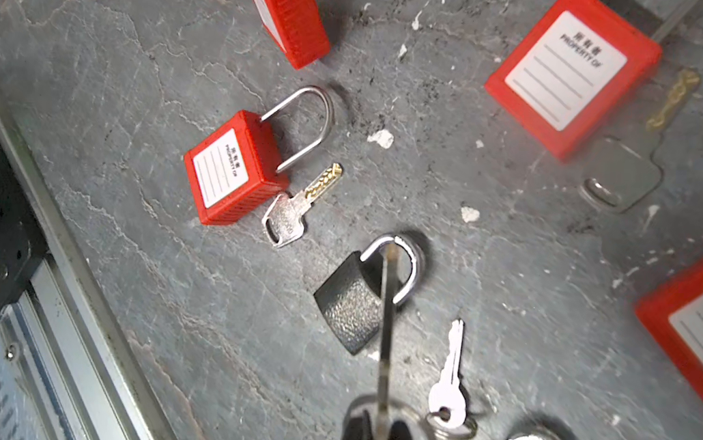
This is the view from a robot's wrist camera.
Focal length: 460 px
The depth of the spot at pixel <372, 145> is 8in.
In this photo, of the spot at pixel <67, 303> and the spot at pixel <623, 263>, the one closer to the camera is the spot at pixel <623, 263>.
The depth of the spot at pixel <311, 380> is 9in.
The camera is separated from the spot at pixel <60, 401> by 13in.
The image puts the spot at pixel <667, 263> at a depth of 6in.
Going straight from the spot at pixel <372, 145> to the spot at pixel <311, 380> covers 4in.
